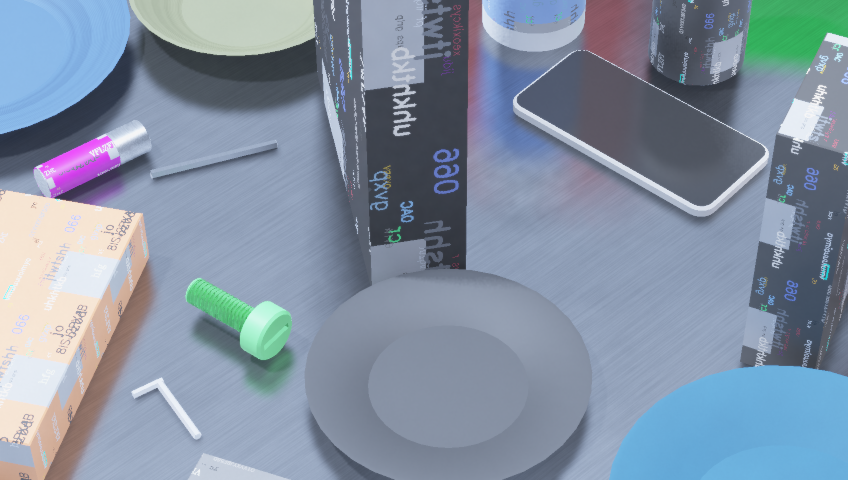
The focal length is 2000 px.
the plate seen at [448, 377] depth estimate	42.9in.
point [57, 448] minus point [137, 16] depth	-8.6in.
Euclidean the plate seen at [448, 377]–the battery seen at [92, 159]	10.5in.
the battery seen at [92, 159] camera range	47.0in.
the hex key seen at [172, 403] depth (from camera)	42.5in.
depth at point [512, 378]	42.9in.
